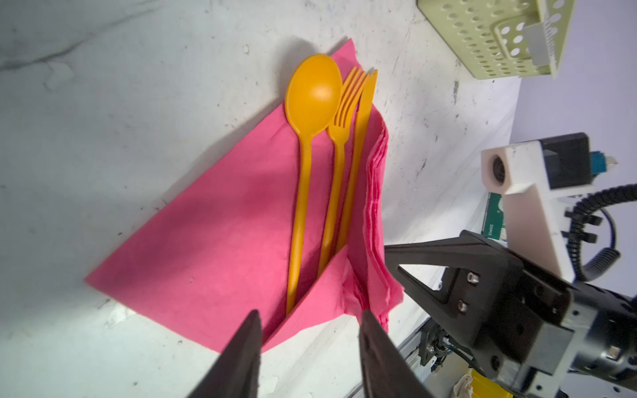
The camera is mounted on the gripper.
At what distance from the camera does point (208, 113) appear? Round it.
0.11 metres.

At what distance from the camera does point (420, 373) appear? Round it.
0.38 metres.

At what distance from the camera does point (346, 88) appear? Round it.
0.16 metres.

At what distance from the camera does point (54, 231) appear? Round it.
0.09 metres.

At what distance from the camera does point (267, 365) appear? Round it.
0.17 metres.

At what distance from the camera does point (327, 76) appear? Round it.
0.14 metres.

